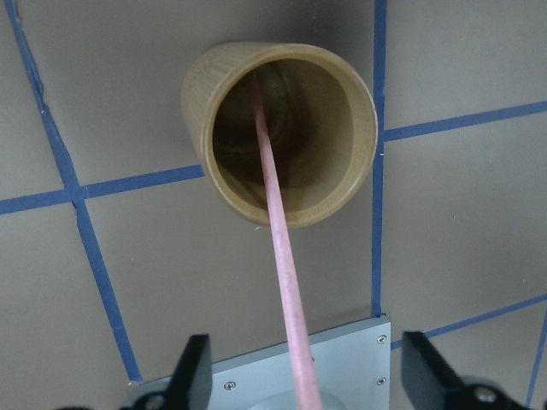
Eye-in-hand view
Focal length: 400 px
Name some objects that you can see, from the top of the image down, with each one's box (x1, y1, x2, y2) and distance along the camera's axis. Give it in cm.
1. wooden cup: [181, 43, 377, 228]; 22.0 cm
2. pink stick: [252, 73, 322, 410]; 12.5 cm
3. silver metal plate: [209, 317, 391, 410]; 40.3 cm

